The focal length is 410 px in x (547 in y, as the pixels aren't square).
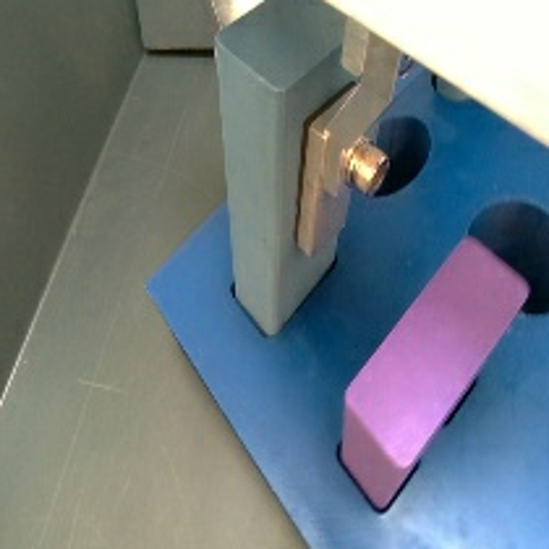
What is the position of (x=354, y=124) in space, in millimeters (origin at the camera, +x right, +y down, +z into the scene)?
(22, -32, 116)

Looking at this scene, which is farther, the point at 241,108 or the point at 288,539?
the point at 288,539

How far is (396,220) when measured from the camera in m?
0.198

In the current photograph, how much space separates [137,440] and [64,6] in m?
0.225

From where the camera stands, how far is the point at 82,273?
26.0cm

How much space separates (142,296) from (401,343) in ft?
0.559

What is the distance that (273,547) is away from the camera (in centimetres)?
18.5

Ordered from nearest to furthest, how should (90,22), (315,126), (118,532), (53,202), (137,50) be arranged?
(315,126) < (118,532) < (53,202) < (90,22) < (137,50)

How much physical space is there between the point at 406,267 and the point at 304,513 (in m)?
0.091

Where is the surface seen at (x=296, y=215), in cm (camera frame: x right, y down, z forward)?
(0.7, -1.5, 13.9)

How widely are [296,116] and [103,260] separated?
19.2 cm

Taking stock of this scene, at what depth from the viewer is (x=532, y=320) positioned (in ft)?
0.556

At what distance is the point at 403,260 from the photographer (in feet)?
0.616

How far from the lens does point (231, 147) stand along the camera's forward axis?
0.131 meters

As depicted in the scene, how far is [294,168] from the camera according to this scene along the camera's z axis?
12.4 centimetres

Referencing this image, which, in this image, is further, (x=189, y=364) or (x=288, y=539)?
(x=189, y=364)

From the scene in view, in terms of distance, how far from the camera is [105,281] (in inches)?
10.06

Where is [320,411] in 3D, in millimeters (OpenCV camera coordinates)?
(18, 41, 161)

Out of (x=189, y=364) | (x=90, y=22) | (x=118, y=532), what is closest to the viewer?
(x=118, y=532)

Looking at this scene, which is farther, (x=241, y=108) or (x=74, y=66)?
(x=74, y=66)

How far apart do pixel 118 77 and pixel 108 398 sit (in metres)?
0.196

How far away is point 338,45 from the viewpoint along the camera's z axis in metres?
0.113

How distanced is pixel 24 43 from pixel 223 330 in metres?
0.196
